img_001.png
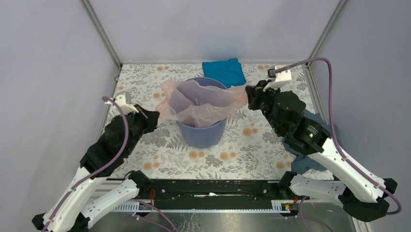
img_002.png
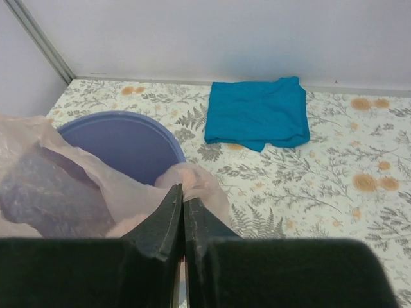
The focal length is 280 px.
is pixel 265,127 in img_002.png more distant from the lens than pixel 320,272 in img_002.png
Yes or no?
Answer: Yes.
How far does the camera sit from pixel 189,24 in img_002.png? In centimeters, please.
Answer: Approximately 65.4cm.
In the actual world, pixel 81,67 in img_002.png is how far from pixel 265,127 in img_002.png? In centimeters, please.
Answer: Approximately 62.7cm.
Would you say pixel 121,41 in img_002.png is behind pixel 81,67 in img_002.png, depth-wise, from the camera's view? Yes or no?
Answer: No.
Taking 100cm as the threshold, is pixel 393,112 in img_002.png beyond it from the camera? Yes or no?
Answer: No.
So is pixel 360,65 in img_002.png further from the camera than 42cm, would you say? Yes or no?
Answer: Yes.
